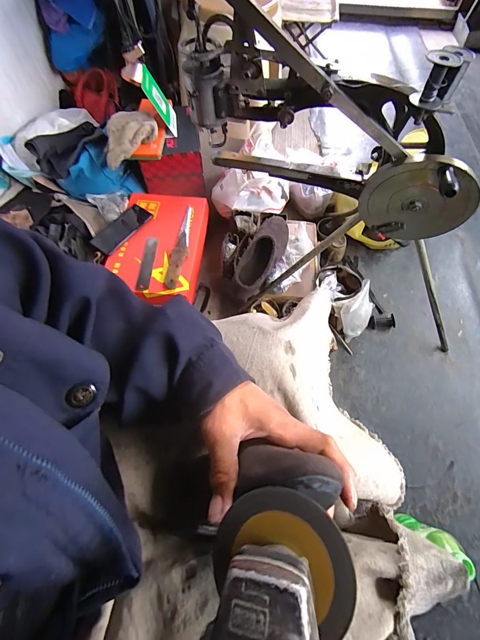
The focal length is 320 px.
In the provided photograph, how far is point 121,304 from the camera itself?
0.354 m

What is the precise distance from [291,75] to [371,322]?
2.016ft

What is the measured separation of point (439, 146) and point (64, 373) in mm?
489

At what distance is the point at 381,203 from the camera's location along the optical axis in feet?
1.508

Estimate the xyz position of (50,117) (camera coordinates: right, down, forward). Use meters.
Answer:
(-0.483, -0.527, 0.765)

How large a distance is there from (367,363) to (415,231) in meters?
0.381

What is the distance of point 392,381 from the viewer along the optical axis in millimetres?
776

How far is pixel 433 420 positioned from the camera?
0.747 metres

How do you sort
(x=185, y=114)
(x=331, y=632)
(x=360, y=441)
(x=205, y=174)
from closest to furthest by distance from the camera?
(x=331, y=632), (x=360, y=441), (x=185, y=114), (x=205, y=174)

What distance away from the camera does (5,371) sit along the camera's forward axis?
0.232 meters

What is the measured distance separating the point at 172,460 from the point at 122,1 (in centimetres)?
97.5

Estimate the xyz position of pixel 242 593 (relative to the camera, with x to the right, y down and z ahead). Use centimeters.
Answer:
(0.3, 14.1, 20.9)

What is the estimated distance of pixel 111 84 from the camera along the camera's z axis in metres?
0.833

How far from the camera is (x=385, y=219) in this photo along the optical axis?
488 mm

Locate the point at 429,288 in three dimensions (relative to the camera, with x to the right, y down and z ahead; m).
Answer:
(0.389, -0.075, 0.631)

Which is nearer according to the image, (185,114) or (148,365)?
(148,365)

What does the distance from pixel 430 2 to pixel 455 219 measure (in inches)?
83.31

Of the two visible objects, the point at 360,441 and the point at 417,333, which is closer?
the point at 360,441

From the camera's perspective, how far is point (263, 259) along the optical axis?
72.1 cm

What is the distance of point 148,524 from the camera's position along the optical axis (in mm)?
428

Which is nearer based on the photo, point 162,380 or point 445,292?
point 162,380

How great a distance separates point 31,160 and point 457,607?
4.046 ft

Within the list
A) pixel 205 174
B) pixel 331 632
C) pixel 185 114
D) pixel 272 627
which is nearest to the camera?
pixel 272 627
